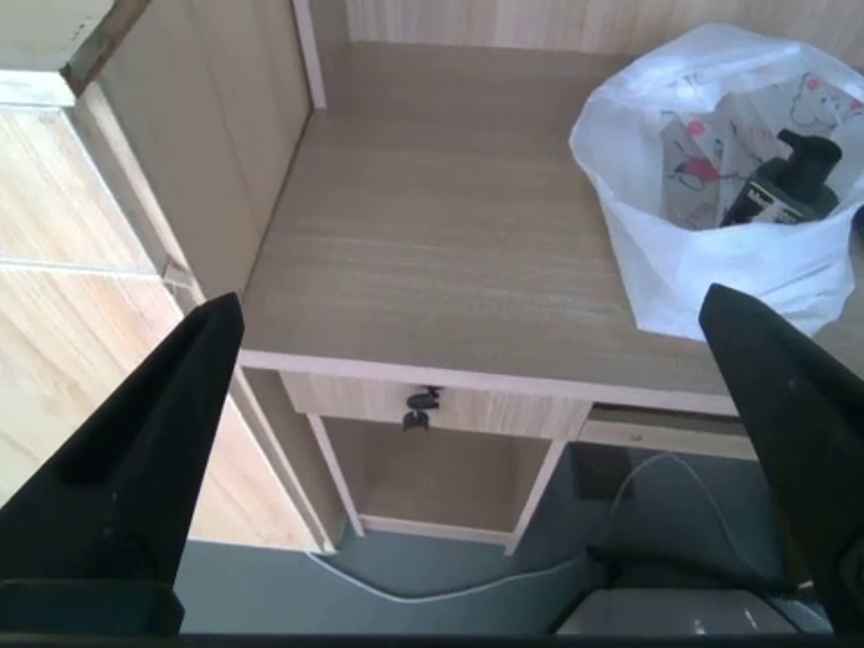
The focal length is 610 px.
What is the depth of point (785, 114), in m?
0.569
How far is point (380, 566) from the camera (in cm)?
105.6
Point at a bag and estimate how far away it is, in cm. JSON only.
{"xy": [684, 117], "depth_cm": 62.7}
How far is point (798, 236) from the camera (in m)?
0.413
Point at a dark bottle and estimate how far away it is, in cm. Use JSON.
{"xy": [787, 197], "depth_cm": 45.2}
